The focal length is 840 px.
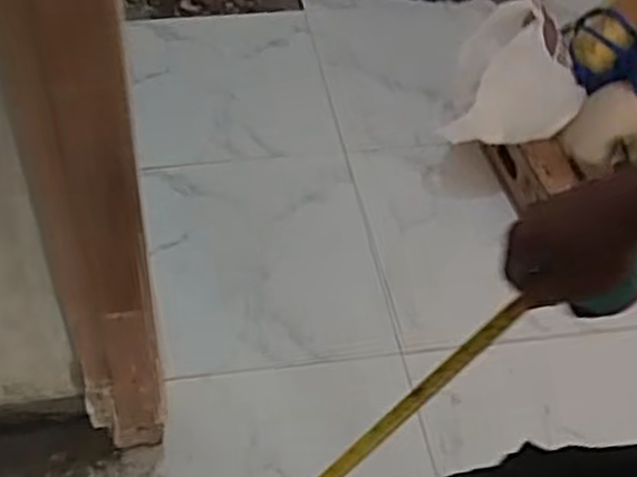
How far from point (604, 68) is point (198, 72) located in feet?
2.77

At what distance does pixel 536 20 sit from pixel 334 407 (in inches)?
30.43

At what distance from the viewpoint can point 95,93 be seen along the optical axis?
727 mm

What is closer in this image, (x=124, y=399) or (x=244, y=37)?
(x=124, y=399)

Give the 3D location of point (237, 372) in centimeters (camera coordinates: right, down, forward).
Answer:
(-13.5, 22.2, 139.1)

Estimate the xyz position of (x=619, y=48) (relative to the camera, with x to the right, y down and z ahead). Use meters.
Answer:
(0.560, -0.355, 1.593)

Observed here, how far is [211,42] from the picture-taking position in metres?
1.89

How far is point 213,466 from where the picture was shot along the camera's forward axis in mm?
1298

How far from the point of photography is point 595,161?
1.60m

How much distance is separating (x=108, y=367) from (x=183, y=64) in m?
0.95

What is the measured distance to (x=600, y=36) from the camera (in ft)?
5.25

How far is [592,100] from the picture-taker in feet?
5.23

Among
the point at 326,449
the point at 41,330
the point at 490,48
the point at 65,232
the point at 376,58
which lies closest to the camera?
the point at 65,232

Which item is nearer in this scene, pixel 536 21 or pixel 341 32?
pixel 536 21

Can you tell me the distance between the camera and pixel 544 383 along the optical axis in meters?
1.55

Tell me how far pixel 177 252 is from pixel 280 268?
19.2cm

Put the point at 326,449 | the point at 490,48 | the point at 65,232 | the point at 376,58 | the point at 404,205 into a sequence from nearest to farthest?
the point at 65,232, the point at 326,449, the point at 490,48, the point at 404,205, the point at 376,58

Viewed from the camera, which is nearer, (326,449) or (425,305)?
(326,449)

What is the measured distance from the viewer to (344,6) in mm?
1978

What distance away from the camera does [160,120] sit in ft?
5.83

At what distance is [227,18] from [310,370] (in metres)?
0.92

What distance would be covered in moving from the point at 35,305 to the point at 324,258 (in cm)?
64.6

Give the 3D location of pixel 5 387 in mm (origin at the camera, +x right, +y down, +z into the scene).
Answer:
(-448, 213, 1183)
